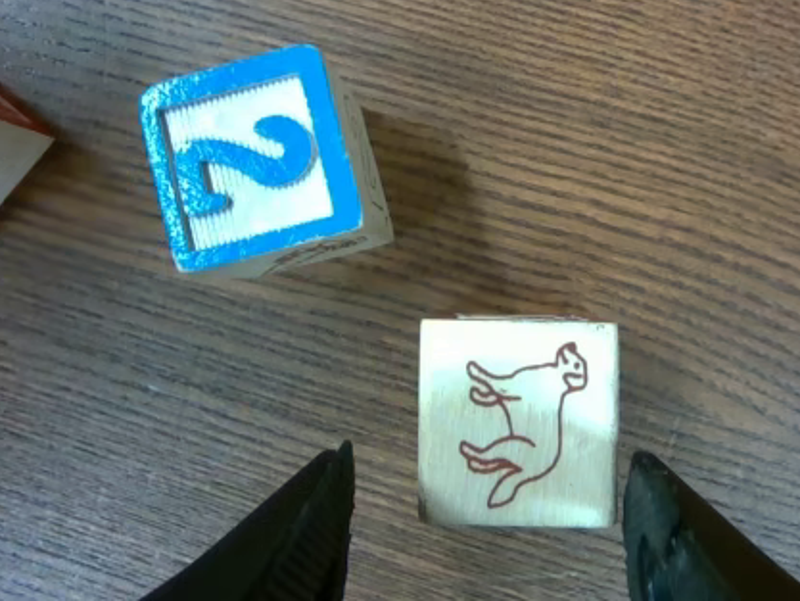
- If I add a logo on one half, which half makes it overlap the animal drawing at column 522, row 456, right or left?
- right
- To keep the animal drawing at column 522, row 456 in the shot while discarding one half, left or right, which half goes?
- left
